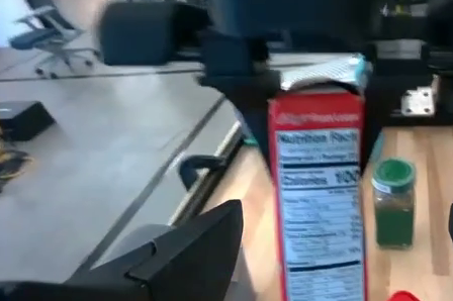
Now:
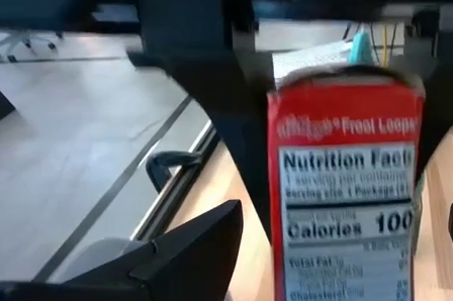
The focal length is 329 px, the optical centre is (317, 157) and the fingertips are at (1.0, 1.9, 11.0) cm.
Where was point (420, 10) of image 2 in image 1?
[367, 45]
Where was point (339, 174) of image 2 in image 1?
[312, 146]
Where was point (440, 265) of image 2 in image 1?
[435, 255]
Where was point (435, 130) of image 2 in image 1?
[378, 123]
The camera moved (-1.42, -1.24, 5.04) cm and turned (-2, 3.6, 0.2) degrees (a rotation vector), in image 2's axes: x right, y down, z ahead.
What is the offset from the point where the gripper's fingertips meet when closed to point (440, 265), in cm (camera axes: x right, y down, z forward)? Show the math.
Match in image 1: (435, 255)
Lens distortion: small
With the camera's turn undone = (435, 255) rotated by (2, -3.6, -0.2) degrees = (411, 240)
Disparity in x = 411 − 440 = -29 px
Pixels from centre = 411 − 317 = 94 px
Depth = (focal length × move right − pixels from centre × move ahead) / disparity = (329 × (-1.42) − 94 × 5.04) / (-29) = (-467.18 − 473.76) / (-29) = -940.94 / (-29) = 32.4 cm
Right of the camera = (x − centre x) × depth / focal length = (440 − 317) × 32.4 / 329 = 12.1 cm
Down from the camera = (y − centre y) × depth / focal length = (265 − 157) × 32.4 / 329 = 10.6 cm
Offset = (right, down, depth) − fingertips = (12.1, 10.6, 32.4) − (1.0, 1.9, 11.0) = (11.1, 8.7, 21.4) cm
Between the fingers? no
